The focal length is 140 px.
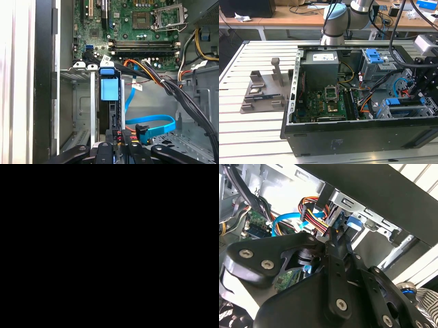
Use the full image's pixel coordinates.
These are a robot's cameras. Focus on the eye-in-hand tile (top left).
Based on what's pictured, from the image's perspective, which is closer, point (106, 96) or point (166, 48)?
point (106, 96)

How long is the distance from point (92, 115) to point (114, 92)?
3.9 cm

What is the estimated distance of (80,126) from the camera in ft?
1.026

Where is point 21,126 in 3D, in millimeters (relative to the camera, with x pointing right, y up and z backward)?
(-206, -100, -316)

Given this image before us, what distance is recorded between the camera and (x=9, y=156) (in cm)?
31.1

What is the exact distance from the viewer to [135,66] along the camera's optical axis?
0.900 feet

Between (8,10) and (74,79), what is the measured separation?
0.250 meters

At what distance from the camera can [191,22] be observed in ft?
0.918

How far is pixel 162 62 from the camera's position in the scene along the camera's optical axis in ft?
1.017

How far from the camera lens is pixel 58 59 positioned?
158 millimetres

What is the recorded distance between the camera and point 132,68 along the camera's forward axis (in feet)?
0.946

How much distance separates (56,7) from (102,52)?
6.24 inches

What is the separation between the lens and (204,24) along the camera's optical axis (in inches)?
11.30

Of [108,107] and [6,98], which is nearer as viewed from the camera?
[108,107]

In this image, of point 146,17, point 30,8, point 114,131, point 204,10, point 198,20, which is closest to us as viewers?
point 114,131

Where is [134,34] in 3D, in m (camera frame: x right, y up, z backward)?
(0.058, 0.115, -0.314)

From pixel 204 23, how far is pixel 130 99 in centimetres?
22.7

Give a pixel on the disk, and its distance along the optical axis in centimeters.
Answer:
[109,89], 16.6 centimeters

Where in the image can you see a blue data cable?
(154, 117)
